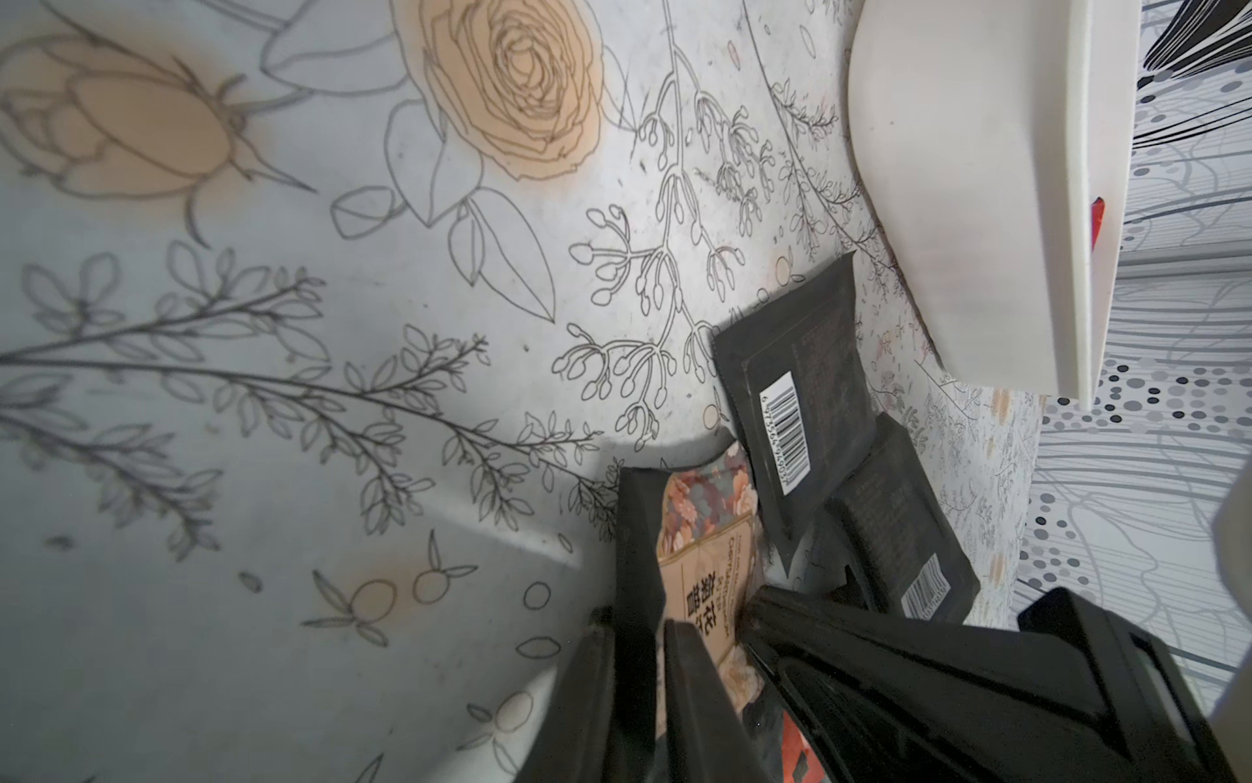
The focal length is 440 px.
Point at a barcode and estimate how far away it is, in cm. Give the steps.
Location: (786, 389)
Opposite edges: (775, 381), (795, 487)
Size in pixels = √((795 - 775)² + (487 - 381)²) = 108 px
Actual size ≈ 3.6 cm
Distance from the camera = focal length × actual size / size in pixels = 440 × 3.6 / 108 = 14.7 cm
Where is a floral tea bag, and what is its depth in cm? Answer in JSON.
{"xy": [705, 542], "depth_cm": 11.6}
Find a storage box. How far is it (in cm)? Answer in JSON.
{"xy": [983, 203], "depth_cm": 15.0}
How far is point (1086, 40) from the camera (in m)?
0.11
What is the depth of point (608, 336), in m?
0.10
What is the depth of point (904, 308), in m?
0.22
